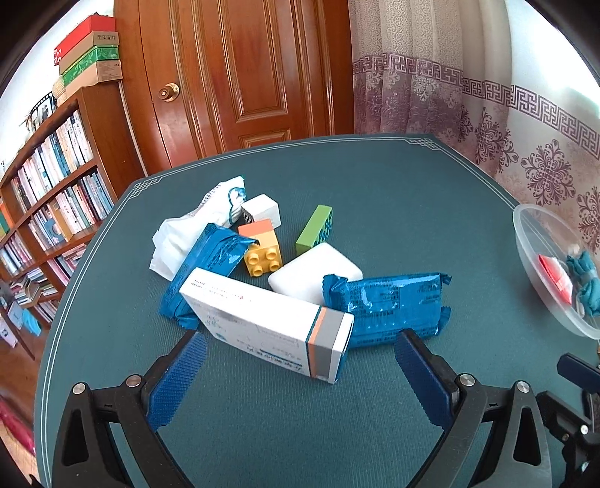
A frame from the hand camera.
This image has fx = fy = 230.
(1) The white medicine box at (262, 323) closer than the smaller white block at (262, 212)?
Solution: yes
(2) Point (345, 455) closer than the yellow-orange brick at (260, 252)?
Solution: yes
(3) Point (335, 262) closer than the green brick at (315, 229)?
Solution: yes
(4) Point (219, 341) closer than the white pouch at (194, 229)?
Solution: yes
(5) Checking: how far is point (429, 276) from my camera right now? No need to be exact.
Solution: 0.14 m
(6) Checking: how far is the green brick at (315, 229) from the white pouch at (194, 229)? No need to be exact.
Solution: 0.11 m
